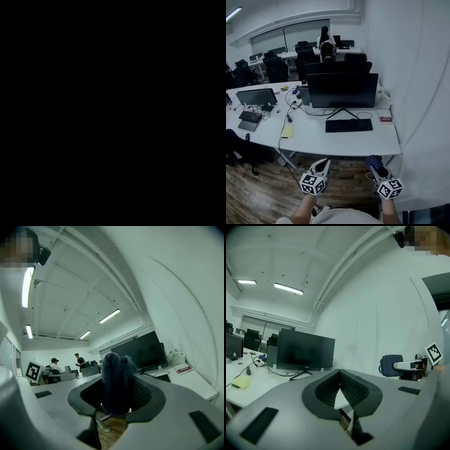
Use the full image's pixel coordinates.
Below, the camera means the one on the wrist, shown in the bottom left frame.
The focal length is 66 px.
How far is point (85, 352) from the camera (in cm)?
535.2
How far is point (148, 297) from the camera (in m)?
1.374
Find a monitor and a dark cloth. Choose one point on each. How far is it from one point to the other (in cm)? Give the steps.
Monitor: pixel (142, 351), depth ≈ 69.6 cm
Dark cloth: pixel (116, 375), depth ≈ 7.9 cm
Difference across the image ≈ 28.2 cm
Depth difference = 69.6 − 7.9 = 61.7 cm
Distance = √(difference across the image² + depth difference²) = √(28.2² + 61.7²) = 67.8 cm
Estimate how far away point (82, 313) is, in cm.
294.2
